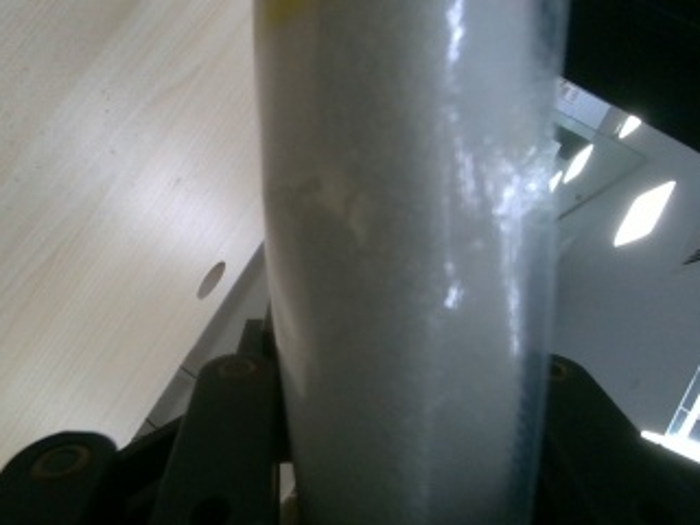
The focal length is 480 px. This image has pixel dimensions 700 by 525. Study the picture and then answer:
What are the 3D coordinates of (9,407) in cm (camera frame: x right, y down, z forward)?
(-22.8, 9.8, 30.2)

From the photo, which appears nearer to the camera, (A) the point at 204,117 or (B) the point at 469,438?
(B) the point at 469,438

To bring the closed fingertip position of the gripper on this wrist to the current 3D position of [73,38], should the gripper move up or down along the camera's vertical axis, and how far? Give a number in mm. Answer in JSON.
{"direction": "up", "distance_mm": 104}

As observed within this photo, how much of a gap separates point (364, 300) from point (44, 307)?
0.954 feet

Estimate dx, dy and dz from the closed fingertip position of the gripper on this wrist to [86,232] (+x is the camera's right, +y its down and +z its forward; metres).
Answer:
(-0.162, -0.024, 0.165)

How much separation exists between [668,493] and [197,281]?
47.9 centimetres

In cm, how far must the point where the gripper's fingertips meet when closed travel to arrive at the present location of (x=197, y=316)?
48.4

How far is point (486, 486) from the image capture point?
65 mm

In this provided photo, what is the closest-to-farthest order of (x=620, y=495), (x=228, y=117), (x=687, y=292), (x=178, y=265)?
(x=620, y=495), (x=228, y=117), (x=178, y=265), (x=687, y=292)

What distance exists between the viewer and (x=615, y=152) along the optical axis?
10.819 feet

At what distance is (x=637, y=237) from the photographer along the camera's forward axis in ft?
9.800

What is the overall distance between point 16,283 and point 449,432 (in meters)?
0.267

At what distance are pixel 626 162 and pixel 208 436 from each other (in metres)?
3.701

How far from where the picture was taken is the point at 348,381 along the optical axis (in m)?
0.063

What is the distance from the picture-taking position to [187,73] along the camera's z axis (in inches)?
11.21

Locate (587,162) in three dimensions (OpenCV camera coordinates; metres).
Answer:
(1.652, -0.697, 3.420)

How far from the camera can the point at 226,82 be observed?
333 millimetres

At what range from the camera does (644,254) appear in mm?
2914

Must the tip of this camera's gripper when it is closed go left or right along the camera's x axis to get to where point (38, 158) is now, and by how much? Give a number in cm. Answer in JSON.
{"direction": "left", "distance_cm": 14.9}

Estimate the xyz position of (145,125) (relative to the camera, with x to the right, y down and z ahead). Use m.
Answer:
(-0.122, -0.081, 0.275)

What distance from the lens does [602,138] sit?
339.1 cm

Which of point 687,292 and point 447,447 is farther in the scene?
point 687,292

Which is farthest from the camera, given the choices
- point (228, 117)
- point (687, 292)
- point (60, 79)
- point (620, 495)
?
point (687, 292)

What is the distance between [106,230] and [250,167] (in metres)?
0.184

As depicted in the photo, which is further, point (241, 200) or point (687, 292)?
point (687, 292)

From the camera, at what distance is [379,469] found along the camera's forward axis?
6.3 cm
